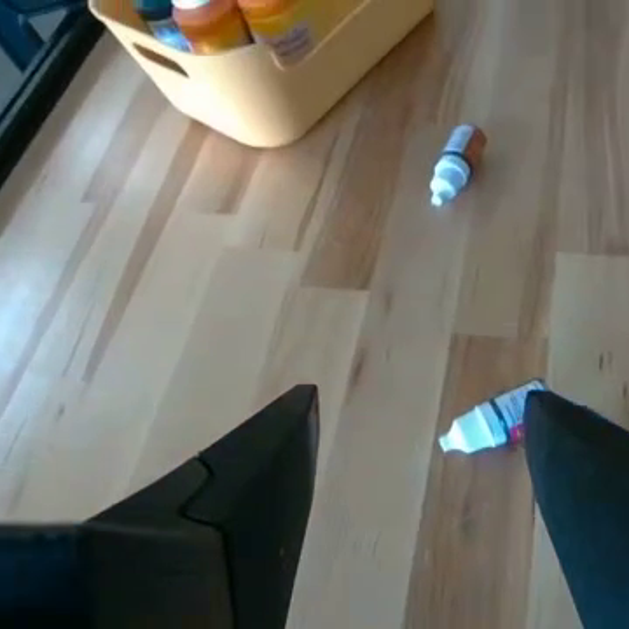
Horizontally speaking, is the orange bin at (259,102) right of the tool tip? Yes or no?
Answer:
No.
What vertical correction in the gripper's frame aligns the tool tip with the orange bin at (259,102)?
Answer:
Up 6.2 cm.
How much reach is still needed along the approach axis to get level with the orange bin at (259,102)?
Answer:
23.7 cm.
